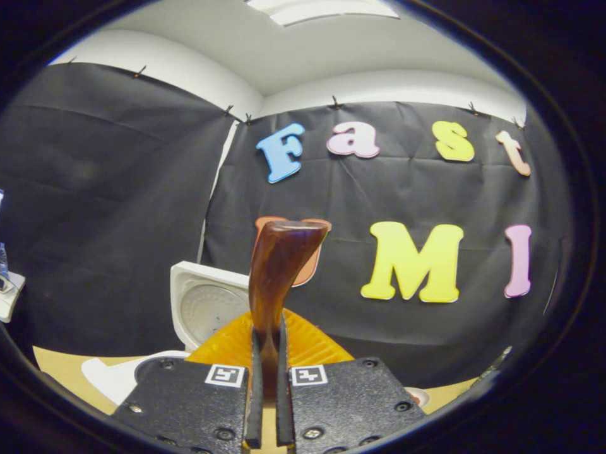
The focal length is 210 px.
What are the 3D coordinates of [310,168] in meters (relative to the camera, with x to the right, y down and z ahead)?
(0.043, -0.299, 0.866)

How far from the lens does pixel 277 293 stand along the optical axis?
0.301ft

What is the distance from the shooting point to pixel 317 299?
0.671m

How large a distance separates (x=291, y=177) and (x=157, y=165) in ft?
2.065

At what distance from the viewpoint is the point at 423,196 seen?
0.672 metres

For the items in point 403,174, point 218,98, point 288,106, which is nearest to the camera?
point 403,174

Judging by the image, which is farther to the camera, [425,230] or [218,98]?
[218,98]

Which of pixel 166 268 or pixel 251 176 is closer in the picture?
pixel 166 268

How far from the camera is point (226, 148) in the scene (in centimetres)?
103.9

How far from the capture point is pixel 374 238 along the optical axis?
69.5cm

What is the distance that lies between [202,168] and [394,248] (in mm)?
974

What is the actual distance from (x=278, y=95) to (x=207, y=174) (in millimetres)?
1584

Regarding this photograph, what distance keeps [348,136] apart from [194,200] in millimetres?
825

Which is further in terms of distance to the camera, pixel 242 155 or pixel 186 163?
pixel 242 155

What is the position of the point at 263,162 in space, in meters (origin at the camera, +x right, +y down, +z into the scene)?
(-0.190, -0.372, 0.959)

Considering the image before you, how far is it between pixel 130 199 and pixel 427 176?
4.046 feet

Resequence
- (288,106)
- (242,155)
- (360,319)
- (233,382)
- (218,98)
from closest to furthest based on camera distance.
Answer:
(233,382)
(360,319)
(242,155)
(218,98)
(288,106)

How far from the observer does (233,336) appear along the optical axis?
0.092 meters

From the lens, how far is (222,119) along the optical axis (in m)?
0.983

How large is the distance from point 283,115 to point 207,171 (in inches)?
22.90

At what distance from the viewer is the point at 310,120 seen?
3.062 ft

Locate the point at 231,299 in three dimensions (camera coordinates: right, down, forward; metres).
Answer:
(-0.112, 0.136, 0.294)

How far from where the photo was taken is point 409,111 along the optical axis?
76.4 cm
